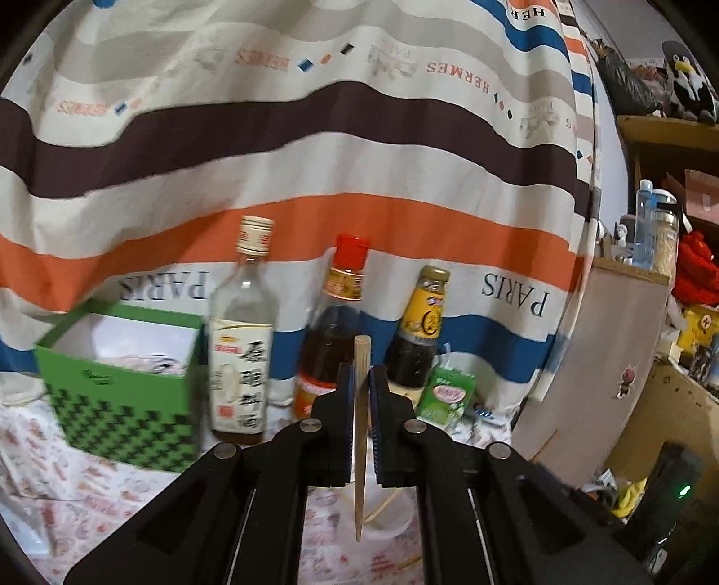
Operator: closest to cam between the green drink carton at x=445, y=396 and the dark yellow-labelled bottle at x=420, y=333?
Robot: That's the dark yellow-labelled bottle.
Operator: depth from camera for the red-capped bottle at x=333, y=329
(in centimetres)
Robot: It's roughly 28.8 centimetres from the lens.
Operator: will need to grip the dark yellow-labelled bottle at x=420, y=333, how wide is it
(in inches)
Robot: About 2.0 inches.
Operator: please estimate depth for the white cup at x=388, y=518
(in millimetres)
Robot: Around 269 millimetres.
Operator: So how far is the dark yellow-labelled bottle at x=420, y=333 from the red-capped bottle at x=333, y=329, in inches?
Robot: About 4.0 inches apart.
